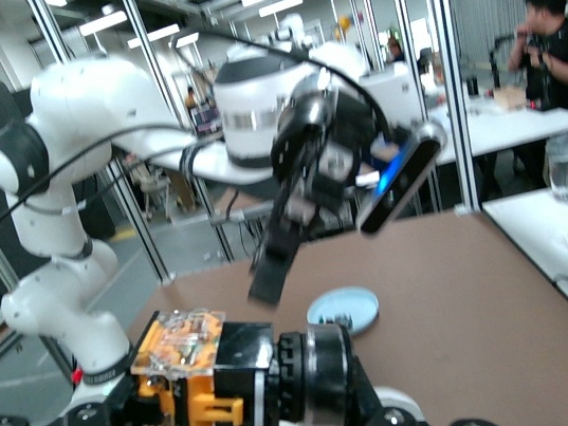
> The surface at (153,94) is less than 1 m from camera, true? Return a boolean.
True
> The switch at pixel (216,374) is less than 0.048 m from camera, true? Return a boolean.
False
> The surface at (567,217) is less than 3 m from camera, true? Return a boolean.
True
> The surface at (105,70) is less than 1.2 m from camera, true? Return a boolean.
True
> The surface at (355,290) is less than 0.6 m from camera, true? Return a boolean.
False
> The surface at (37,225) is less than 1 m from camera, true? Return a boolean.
True
